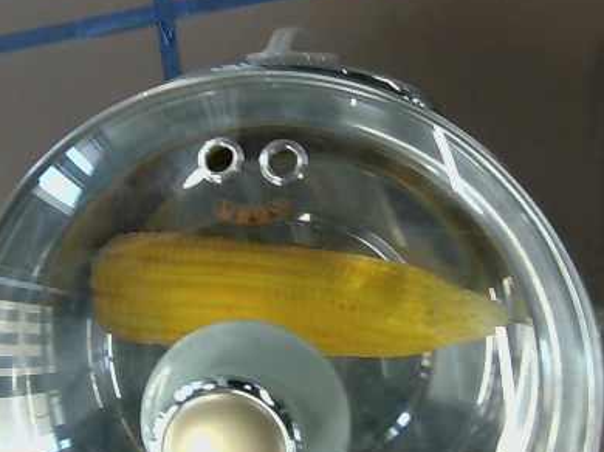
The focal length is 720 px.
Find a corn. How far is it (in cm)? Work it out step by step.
Position in the image: (163, 287)
Edge pixels: (92, 284), (503, 311)
Size in pixels = √((503 - 92)² + (311 - 284)²) = 412 px
Actual size ≈ 17.8 cm
Depth = focal length · actual size / size in pixels = 720 · 17.8 / 412 = 31.1 cm
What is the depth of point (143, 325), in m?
0.316
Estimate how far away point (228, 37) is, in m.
0.386
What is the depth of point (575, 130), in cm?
36.7
